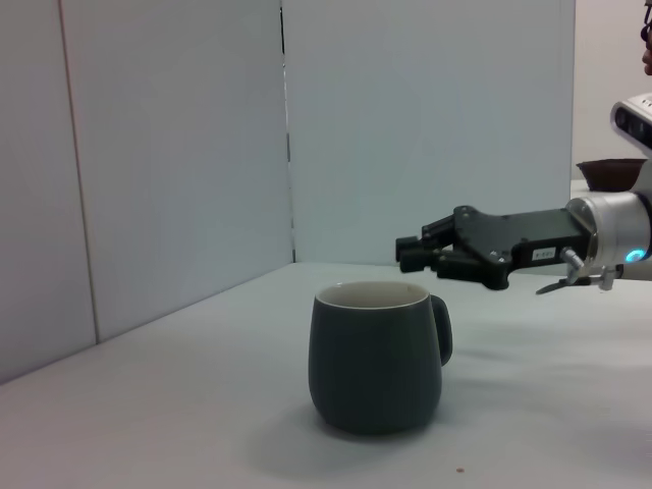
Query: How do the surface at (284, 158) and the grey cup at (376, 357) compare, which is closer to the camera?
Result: the grey cup at (376, 357)
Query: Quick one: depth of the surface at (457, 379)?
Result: about 49.5 cm
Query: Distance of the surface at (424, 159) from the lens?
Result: about 86.4 cm
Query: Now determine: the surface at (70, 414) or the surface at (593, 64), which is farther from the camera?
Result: the surface at (593, 64)
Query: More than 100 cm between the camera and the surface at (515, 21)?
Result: no
